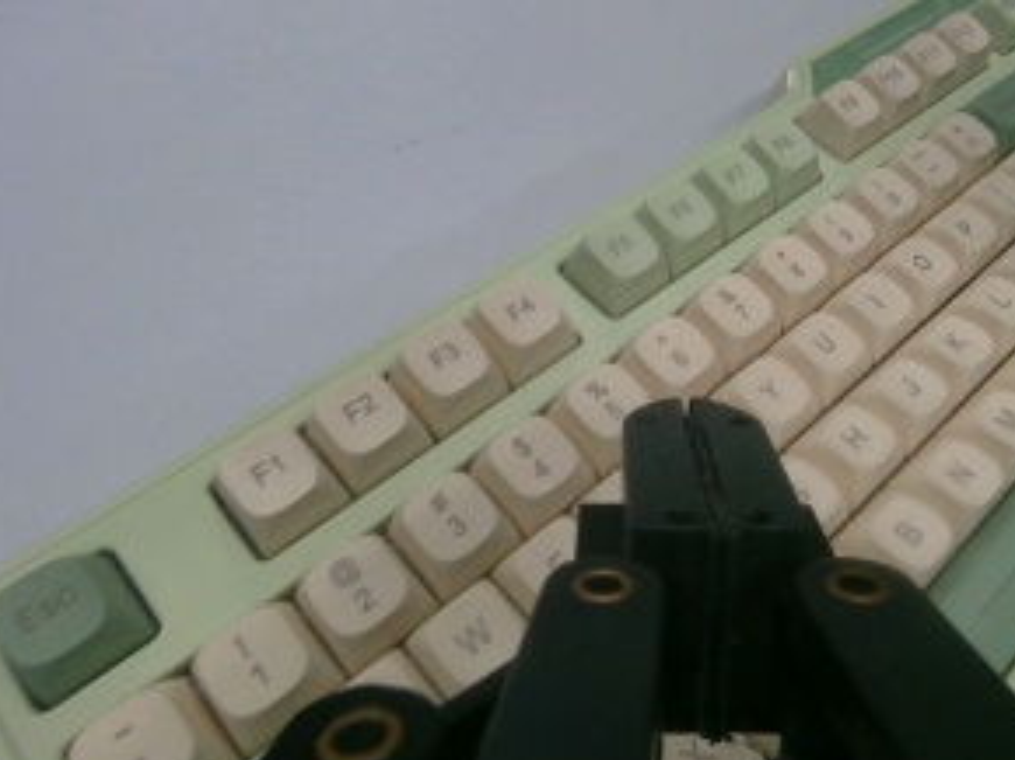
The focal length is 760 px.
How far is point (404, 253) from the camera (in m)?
0.217
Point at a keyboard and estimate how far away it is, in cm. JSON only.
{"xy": [901, 274], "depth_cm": 17.8}
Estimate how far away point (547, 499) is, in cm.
13.9
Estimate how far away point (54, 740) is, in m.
0.116
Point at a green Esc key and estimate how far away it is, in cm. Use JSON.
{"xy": [71, 621], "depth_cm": 11.7}
